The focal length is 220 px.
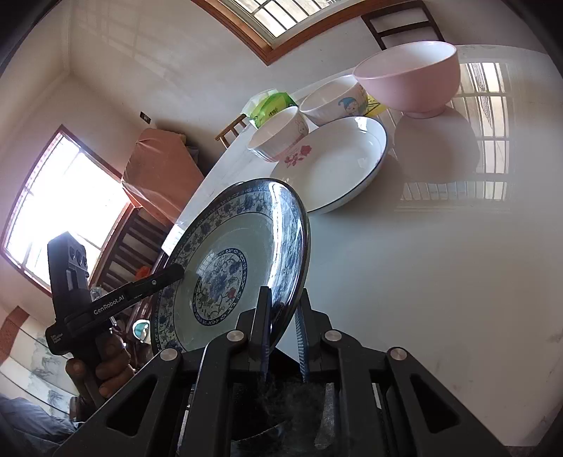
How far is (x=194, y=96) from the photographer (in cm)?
144.9

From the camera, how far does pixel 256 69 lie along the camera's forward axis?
105.5cm

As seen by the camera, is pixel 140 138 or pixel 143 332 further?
pixel 140 138

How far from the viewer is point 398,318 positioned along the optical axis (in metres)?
0.115

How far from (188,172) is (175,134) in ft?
1.582

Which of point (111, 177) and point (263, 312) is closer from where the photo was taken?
point (263, 312)

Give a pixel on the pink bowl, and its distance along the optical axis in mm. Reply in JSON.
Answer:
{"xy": [412, 84], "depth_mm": 126}

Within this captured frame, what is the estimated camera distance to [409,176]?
164 millimetres

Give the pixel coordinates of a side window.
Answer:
[60,207]

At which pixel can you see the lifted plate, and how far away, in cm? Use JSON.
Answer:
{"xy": [239, 260], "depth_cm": 18.1}

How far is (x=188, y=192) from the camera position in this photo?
82.07 inches

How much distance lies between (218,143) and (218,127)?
0.781 ft

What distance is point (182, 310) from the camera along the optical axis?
0.190 meters

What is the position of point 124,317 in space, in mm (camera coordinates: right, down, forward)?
(-1973, 1003, 2096)

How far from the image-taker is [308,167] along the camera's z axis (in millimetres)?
278

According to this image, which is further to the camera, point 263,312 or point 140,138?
point 140,138

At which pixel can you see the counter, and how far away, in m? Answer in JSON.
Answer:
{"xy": [454, 190], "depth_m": 0.125}

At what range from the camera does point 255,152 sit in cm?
30.1

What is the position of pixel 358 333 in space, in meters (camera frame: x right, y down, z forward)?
(0.052, 0.063, 0.127)

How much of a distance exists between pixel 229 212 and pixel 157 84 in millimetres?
2138

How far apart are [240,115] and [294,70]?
53.1 cm
